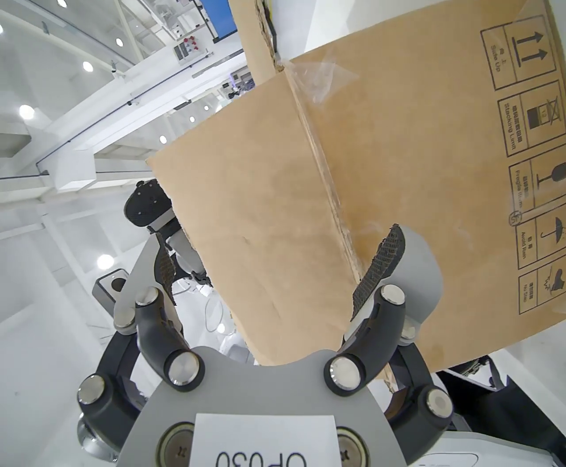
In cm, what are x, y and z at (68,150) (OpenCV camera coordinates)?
(-354.3, -138.4, 361.9)

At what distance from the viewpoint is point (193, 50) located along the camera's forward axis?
12.031ft

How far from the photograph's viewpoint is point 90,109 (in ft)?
11.721

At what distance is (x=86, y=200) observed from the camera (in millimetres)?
4038

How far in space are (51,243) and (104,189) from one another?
1575 mm

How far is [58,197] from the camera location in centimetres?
363.7

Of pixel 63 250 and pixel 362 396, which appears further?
pixel 63 250

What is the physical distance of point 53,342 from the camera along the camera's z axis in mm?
2850

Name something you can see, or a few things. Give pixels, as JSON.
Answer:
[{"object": "cardboard box", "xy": [246, 212]}]

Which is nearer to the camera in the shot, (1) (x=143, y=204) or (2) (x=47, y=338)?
(1) (x=143, y=204)

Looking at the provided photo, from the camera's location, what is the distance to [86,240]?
12.574 ft

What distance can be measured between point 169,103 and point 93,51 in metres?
1.753

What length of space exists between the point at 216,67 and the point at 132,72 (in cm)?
148.9

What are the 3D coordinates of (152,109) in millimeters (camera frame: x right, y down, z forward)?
(-2181, -2214, 3896)

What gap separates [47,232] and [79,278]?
880 mm

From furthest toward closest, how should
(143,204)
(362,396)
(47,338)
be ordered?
(47,338), (143,204), (362,396)

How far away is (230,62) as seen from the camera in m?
3.855

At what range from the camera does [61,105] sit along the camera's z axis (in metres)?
3.490
